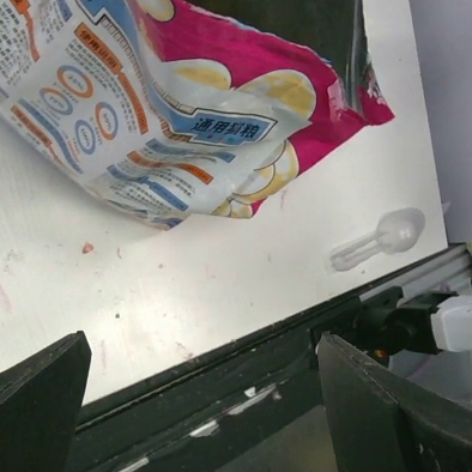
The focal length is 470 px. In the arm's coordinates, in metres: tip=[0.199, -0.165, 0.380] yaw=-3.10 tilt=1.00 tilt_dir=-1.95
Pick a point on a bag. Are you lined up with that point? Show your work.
Bag: pixel (179, 110)
Going straight down, the gripper lands at: (17, 308)
Offset right in the picture ≈ 0.041 m
Offset up in the picture ≈ 0.115 m
Picture right, in the arm's axes = (cos(yaw), sin(yaw)) = (cos(-3.10), sin(-3.10)) = (-0.999, -0.042)
Picture up, in the arm's axes = (-sin(yaw), cos(yaw)) = (0.042, -0.999)
Move = offset right × picture right + offset up × picture up = 0.041 × (-0.999, -0.042) + 0.115 × (0.042, -0.999) = (-0.036, -0.117) m
New position = tip + move = (0.199, -0.165) + (-0.036, -0.117) = (0.163, -0.282) m
Distance to move = √((-0.036)² + (-0.117)²) = 0.122 m
Lined up (within 0.02 m)? 0.122 ≥ 0.02, so no
